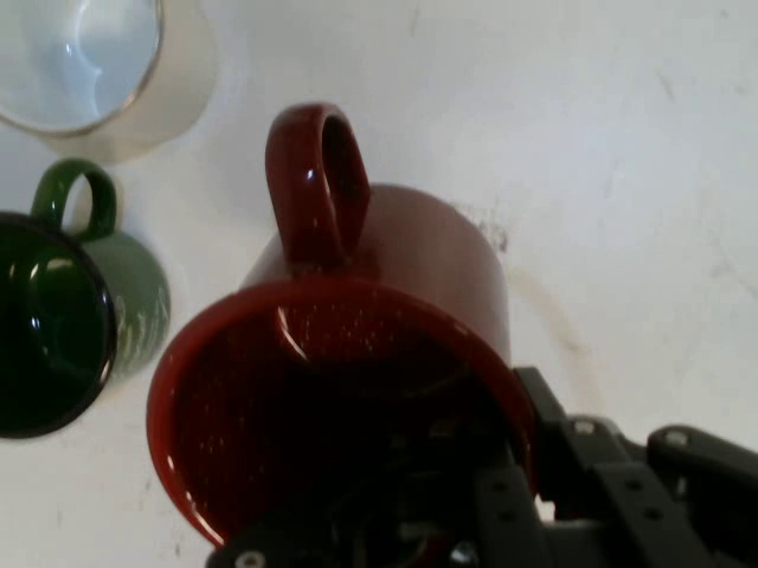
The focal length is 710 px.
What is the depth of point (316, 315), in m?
0.222
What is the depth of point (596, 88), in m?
0.332
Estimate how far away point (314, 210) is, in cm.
14.4
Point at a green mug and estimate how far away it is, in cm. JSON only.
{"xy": [85, 304], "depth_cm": 35.7}
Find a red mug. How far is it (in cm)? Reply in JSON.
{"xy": [364, 328], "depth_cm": 22.1}
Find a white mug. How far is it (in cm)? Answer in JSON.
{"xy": [103, 71], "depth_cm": 35.5}
